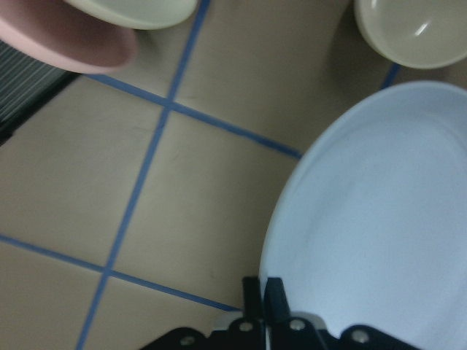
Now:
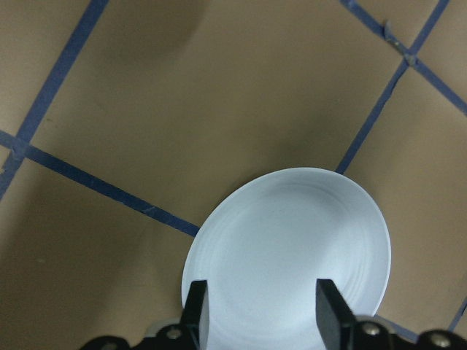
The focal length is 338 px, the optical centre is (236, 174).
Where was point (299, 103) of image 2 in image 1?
out of view
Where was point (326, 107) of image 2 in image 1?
out of view
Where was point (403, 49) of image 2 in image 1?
out of view
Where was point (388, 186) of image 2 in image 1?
out of view
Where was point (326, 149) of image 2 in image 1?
out of view
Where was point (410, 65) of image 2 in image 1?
out of view
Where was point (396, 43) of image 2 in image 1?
out of view
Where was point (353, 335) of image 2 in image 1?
on the gripper
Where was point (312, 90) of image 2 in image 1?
out of view
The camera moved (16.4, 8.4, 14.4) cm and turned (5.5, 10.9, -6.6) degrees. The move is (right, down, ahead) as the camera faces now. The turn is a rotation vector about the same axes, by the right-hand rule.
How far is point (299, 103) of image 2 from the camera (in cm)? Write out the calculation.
Match in image 1: out of view, so can't triangulate
Depth ≈ 33.0 cm
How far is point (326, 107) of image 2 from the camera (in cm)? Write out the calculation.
Match in image 1: out of view, so can't triangulate
Depth ≈ 33.7 cm
